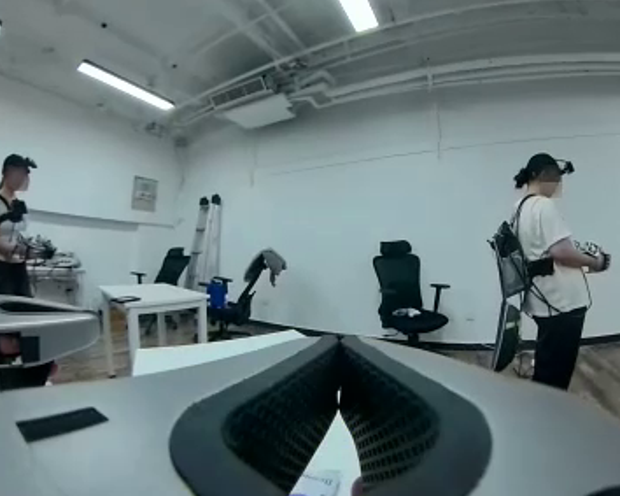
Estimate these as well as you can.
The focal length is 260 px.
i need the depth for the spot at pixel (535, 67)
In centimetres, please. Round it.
Estimated at 153 cm.
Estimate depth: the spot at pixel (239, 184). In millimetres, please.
Depth: 3754 mm.
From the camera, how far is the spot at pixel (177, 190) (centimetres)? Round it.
Estimated at 430 cm.
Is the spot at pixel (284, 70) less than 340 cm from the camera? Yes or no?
Yes
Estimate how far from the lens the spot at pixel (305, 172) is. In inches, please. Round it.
Somewhere near 127 in.
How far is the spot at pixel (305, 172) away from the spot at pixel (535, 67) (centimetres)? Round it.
Just about 278 cm.
